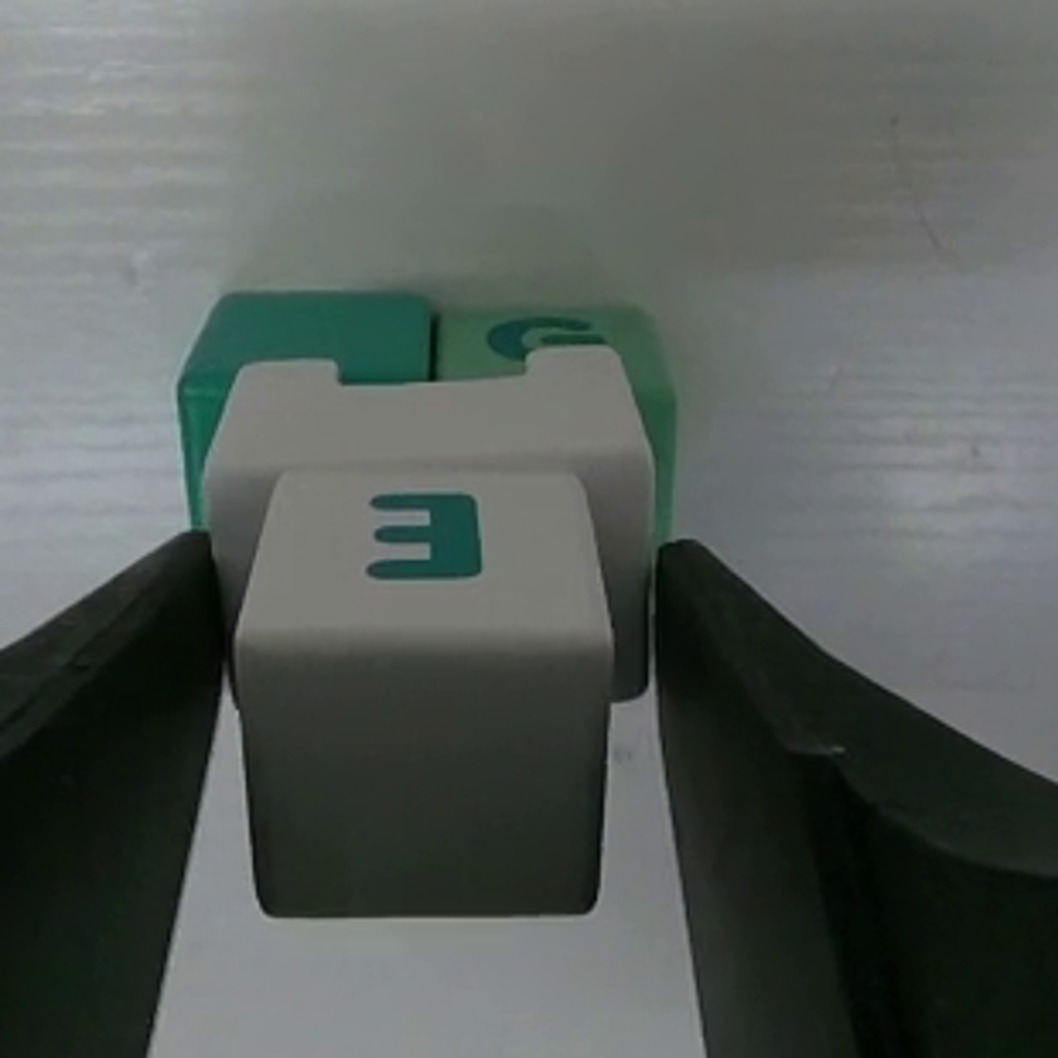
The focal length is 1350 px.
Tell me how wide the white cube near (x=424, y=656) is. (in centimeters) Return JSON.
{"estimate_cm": 3}
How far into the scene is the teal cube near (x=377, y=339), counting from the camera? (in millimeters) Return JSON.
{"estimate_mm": 171}
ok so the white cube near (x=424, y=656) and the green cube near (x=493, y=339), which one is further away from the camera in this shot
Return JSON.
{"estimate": "green cube"}
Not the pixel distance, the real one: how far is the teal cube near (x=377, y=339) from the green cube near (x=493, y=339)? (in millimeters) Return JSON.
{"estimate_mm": 16}
